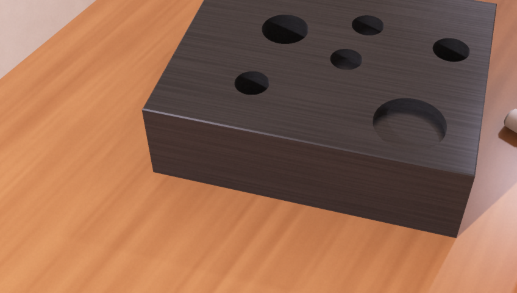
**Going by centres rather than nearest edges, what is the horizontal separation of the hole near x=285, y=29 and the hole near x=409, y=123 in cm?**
7.4 cm

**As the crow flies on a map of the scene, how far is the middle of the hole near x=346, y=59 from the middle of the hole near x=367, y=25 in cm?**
2.5 cm

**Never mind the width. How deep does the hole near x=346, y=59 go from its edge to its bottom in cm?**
0.5 cm

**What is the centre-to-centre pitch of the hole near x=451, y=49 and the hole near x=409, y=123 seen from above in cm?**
4.9 cm

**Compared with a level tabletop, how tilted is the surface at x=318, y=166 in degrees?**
90°

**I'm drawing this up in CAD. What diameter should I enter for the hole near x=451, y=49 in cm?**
1.5 cm

